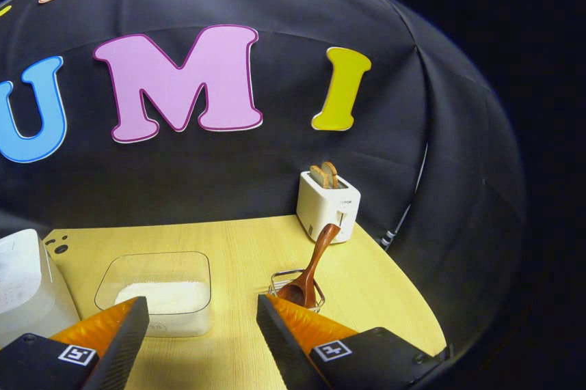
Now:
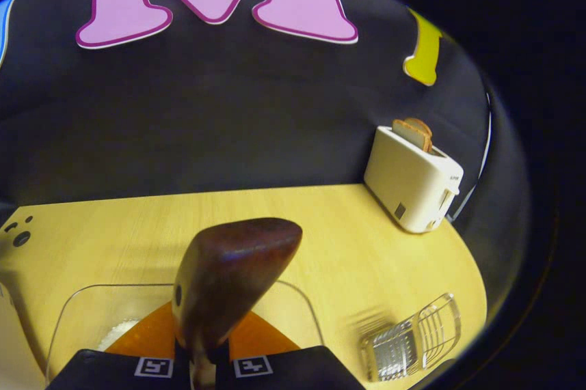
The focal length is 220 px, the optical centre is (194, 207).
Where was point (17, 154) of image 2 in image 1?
[66, 194]
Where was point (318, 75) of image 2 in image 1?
[242, 151]
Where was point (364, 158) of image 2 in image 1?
[294, 195]
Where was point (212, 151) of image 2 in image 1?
[184, 199]
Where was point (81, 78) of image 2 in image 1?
[112, 159]
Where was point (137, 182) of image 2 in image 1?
[141, 216]
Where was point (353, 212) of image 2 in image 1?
[281, 233]
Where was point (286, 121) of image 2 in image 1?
[226, 180]
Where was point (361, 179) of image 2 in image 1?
[294, 211]
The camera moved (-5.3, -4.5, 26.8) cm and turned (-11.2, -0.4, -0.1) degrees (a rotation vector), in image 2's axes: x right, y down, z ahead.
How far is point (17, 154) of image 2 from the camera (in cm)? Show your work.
Match in image 1: (66, 194)
Lens distortion: too large to triangulate
Depth ≈ 29.9 cm
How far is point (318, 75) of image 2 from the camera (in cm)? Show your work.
Match in image 1: (242, 151)
Lens distortion: too large to triangulate
Depth ≈ 22.7 cm
